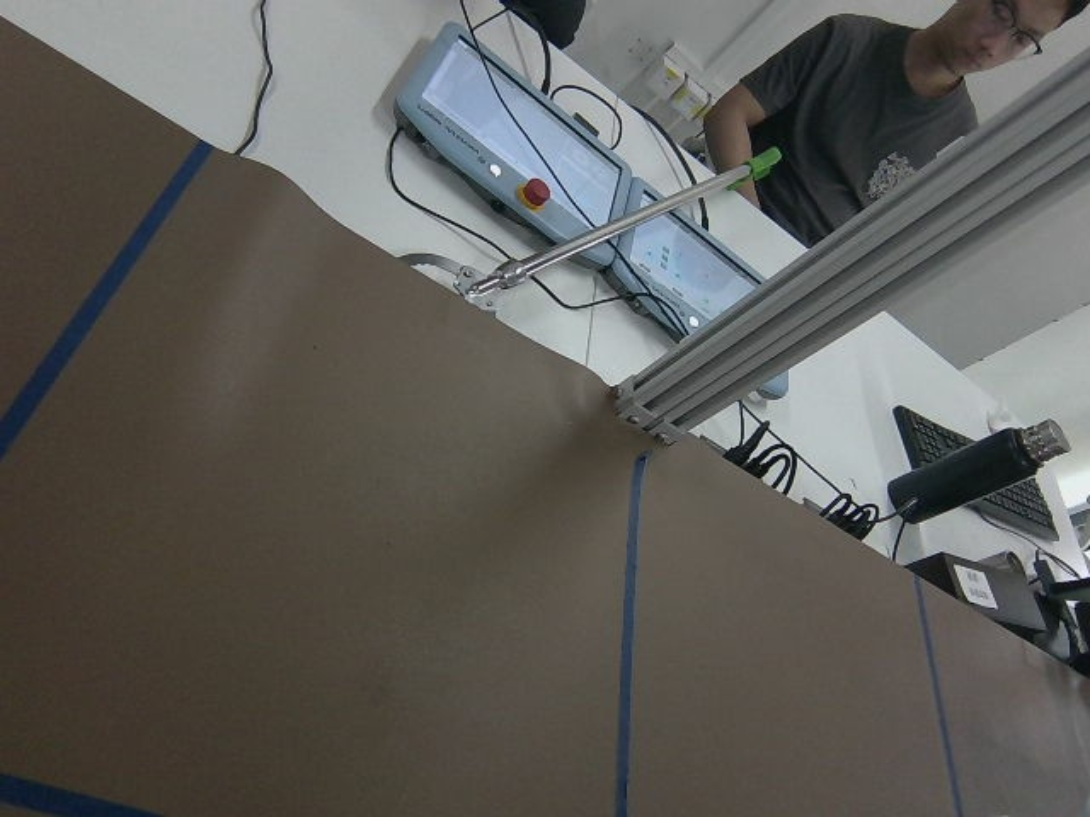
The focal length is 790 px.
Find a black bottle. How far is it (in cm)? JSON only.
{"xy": [1005, 458], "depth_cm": 101.9}
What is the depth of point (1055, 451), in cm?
100.4
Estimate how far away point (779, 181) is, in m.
1.665
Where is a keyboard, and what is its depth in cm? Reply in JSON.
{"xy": [1019, 506], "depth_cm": 136.1}
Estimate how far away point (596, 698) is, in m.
0.522
